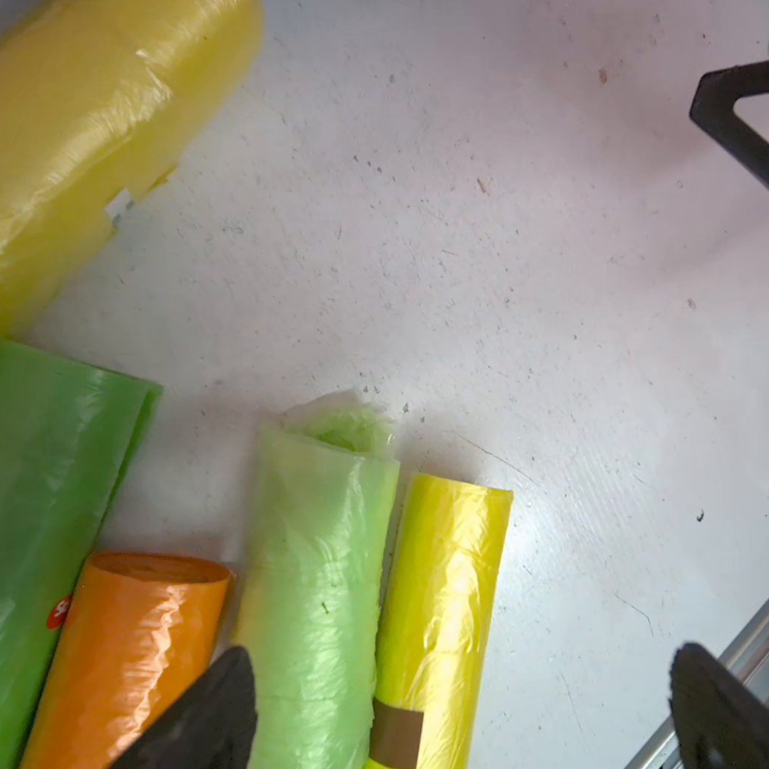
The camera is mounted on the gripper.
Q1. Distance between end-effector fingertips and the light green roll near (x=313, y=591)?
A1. 8.1 cm

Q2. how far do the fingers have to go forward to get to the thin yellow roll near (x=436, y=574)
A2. 7.9 cm

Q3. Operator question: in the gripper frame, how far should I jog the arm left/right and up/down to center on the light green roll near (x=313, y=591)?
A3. 4.7 cm left / 3.7 cm down

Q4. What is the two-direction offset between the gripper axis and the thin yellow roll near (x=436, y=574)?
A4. 0.8 cm left / 5.4 cm down

